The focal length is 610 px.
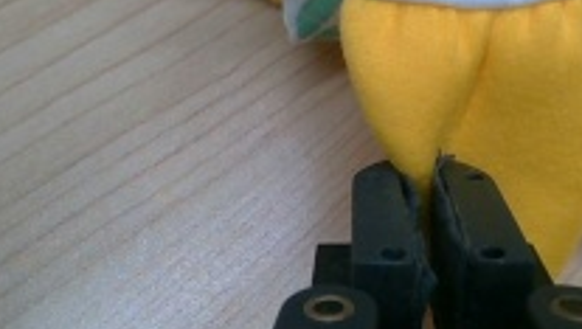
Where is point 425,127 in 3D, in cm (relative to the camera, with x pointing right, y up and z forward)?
(2.1, 0.6, 9.5)

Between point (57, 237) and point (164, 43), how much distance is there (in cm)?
5.1

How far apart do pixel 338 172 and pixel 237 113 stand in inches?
1.08

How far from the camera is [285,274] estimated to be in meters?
0.132

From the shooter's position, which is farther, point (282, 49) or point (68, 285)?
point (282, 49)

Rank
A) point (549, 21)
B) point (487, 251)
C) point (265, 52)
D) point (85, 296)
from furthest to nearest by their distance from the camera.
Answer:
point (265, 52) > point (85, 296) > point (549, 21) > point (487, 251)

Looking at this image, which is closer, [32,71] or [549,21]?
[549,21]

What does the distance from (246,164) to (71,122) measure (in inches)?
1.58

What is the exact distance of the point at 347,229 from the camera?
0.448 feet

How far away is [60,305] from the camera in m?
0.129

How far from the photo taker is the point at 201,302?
0.130m

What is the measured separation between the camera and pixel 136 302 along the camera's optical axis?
130 mm

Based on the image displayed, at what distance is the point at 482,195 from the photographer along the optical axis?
0.088 m

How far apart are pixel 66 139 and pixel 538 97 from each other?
102 millimetres

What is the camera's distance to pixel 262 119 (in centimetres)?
14.6

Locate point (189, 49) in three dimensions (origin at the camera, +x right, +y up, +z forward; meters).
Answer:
(-0.024, 0.028, 0.151)

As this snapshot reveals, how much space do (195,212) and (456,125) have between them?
0.209ft

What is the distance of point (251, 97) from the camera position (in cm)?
14.7

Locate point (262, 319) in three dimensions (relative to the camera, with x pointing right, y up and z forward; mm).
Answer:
(-6, -33, 129)

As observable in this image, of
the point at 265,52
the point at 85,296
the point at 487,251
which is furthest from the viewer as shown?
the point at 265,52

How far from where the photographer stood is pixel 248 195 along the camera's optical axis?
139 millimetres

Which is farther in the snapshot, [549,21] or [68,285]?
[68,285]

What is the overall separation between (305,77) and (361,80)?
2.24 inches
